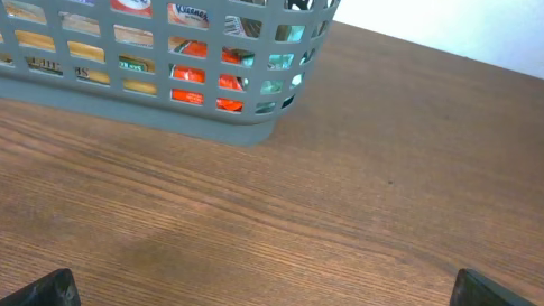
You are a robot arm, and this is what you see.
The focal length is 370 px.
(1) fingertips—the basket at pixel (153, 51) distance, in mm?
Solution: 212 mm
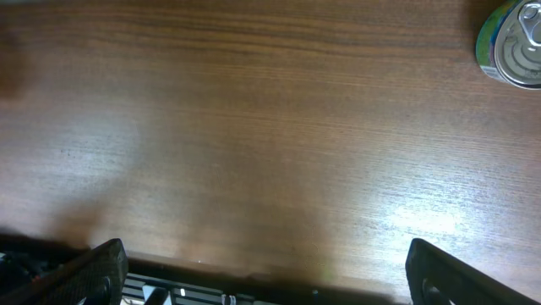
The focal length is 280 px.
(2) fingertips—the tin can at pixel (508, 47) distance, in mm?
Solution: 251 mm
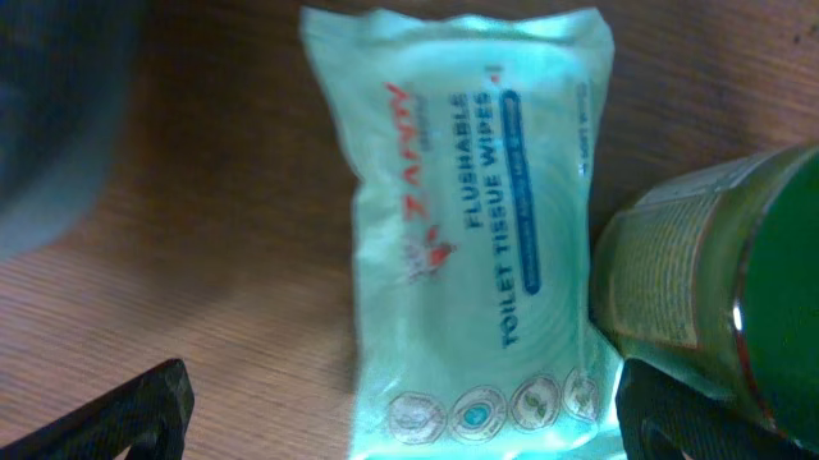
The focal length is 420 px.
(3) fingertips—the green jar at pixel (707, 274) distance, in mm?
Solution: 64 mm
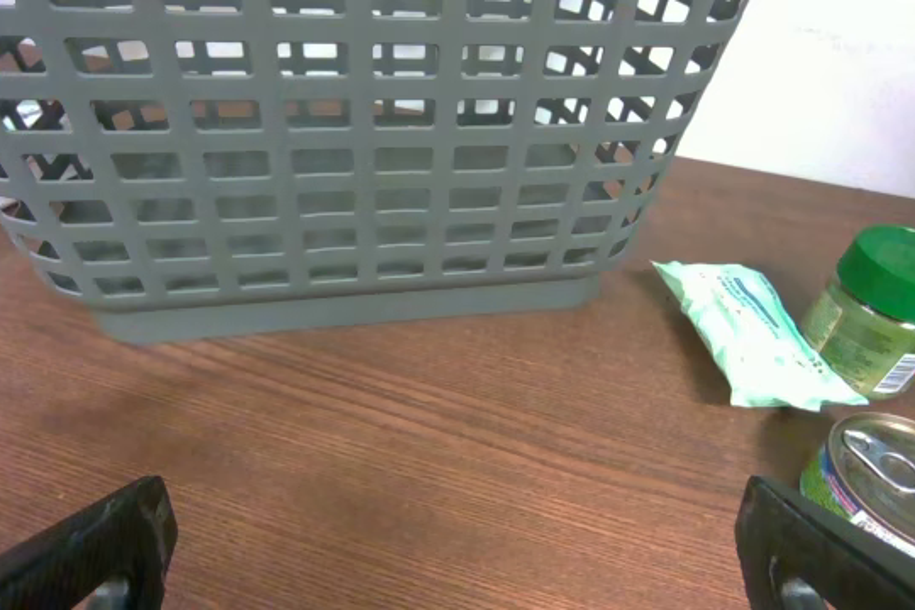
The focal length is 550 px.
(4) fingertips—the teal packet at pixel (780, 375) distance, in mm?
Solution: 272 mm
